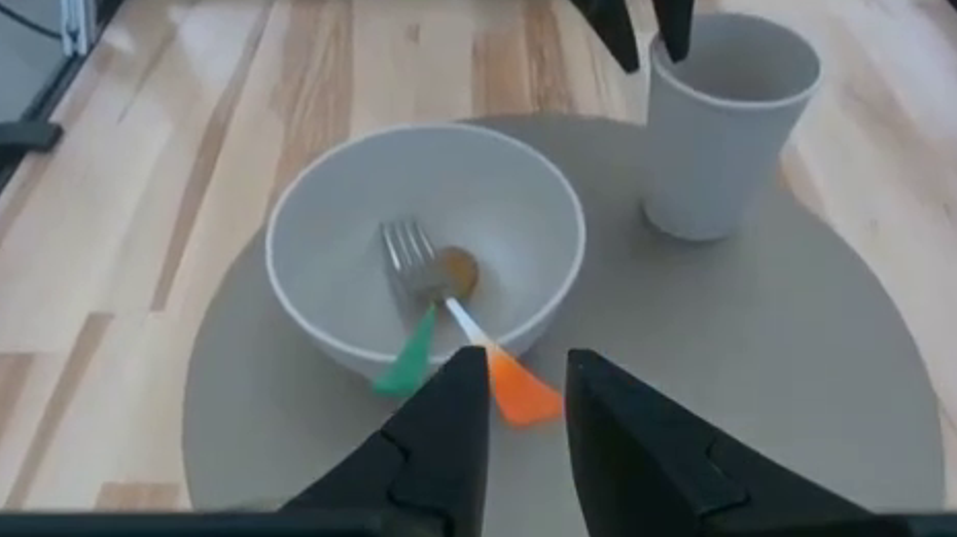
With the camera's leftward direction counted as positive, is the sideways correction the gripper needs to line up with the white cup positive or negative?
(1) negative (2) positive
1
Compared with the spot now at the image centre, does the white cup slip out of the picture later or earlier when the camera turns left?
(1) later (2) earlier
2
